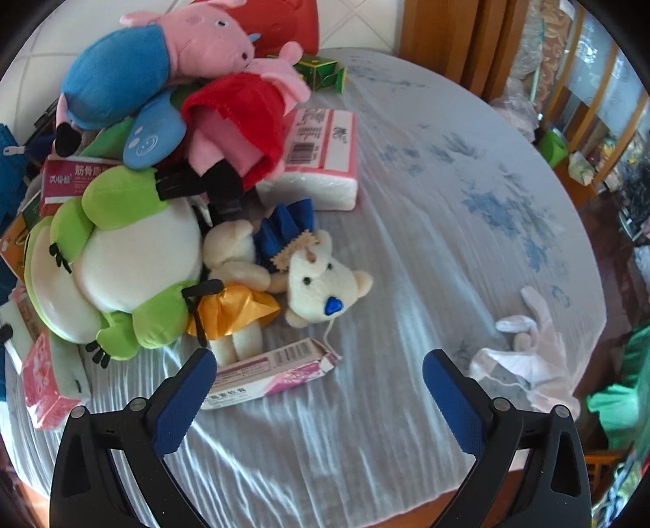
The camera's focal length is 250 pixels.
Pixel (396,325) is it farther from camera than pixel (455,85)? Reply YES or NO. NO.
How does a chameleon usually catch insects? It shoots out its long, sticky tongue to grab them.
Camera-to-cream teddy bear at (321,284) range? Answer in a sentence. The cream teddy bear at (321,284) sits about 6.3 inches away.
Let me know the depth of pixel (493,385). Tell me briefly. Estimated at 6.1 inches.
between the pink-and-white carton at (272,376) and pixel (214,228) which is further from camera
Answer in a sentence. Pixel (214,228) is deeper.
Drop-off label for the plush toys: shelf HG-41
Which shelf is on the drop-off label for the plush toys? Shelf HG-41
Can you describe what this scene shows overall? A gripper's two open jaws reach over a round table with a shiny, silvery-white covering. Plush toys and small packages are piled on the left side, while the right side holds little besides a crumpled white item. Wooden furniture and assorted clutter stand around the table.
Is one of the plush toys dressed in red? Yes, a pink one is.
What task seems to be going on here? Picking up or sorting items on a table
